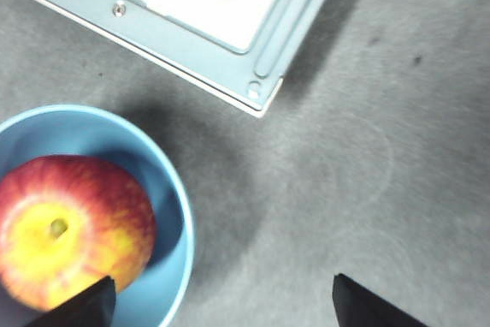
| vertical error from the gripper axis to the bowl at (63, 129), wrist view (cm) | 3 up |
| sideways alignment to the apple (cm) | 7 to the left |
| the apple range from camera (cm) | 16 |
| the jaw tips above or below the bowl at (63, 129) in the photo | below |
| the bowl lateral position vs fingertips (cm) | 8 to the left |
